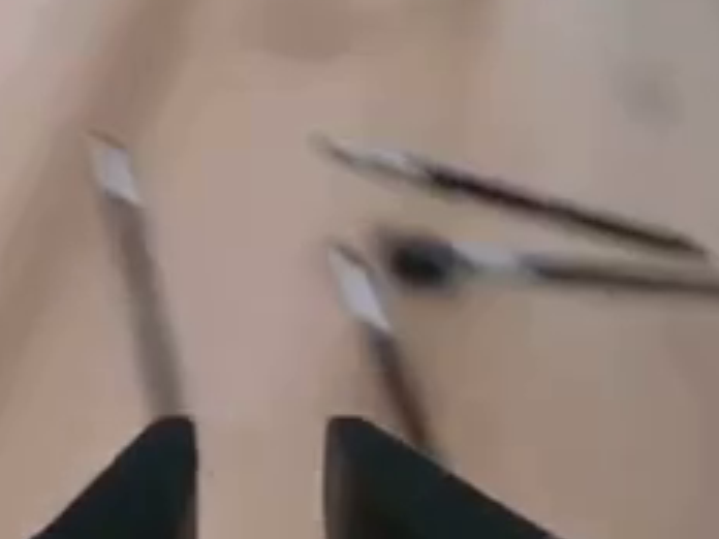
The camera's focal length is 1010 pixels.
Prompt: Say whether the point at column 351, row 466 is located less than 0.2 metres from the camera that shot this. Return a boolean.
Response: True

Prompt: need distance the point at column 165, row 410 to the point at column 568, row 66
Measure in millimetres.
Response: 240

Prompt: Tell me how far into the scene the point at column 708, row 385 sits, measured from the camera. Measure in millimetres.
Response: 358

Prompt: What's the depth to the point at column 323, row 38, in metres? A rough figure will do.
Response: 0.44

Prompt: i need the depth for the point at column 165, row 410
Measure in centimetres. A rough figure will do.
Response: 31

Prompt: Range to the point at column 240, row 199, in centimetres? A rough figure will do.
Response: 38

